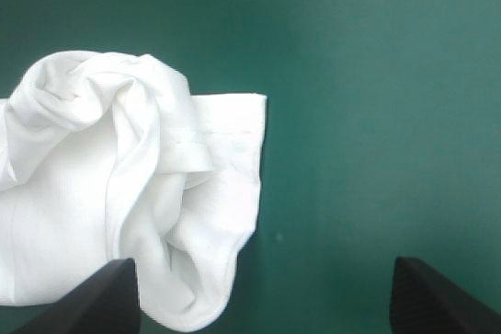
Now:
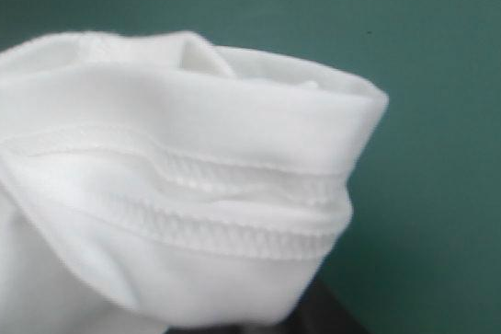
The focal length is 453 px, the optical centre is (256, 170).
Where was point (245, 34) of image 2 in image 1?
out of view
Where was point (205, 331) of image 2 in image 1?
on the gripper
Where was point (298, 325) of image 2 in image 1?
on the gripper
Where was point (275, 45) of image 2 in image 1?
out of view
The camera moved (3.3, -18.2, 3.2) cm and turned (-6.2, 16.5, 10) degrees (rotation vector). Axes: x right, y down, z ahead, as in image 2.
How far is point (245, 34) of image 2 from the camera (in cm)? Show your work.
Same point in image 1: out of view, so can't triangulate
Depth: about 18.5 cm
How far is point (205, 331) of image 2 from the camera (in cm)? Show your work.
Same point in image 1: it moves with the camera, so can't triangulate
Depth: about 8.3 cm
